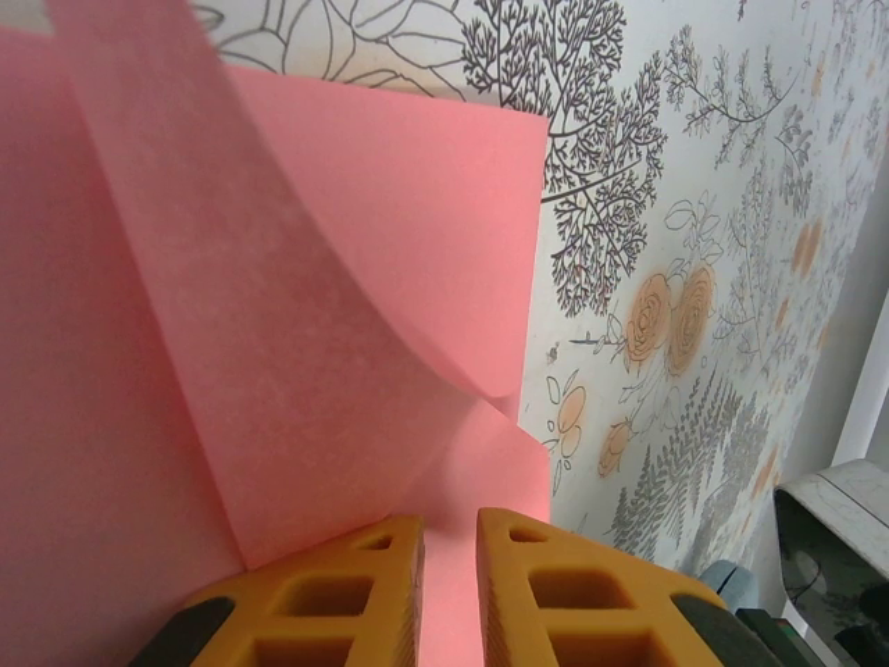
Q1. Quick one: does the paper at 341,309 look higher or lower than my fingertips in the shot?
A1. higher

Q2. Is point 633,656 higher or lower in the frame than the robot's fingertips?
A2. lower

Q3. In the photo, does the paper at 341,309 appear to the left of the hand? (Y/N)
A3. Y

